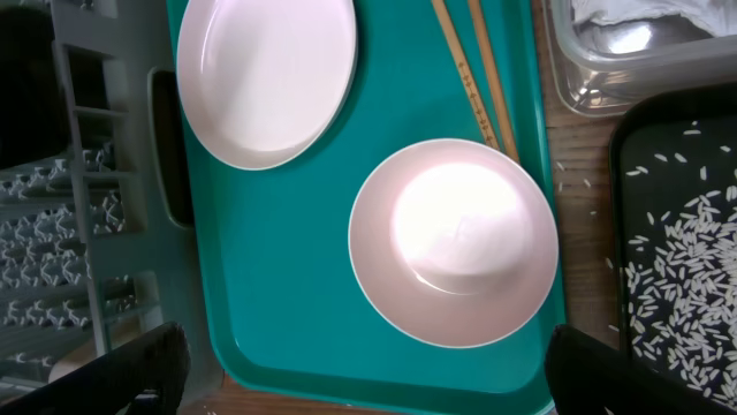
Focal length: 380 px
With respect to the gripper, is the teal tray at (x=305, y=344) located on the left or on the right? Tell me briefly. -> Hmm, left.
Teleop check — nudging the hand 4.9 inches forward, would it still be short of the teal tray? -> yes
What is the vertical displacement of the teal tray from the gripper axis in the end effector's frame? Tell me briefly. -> 6.6 inches down.
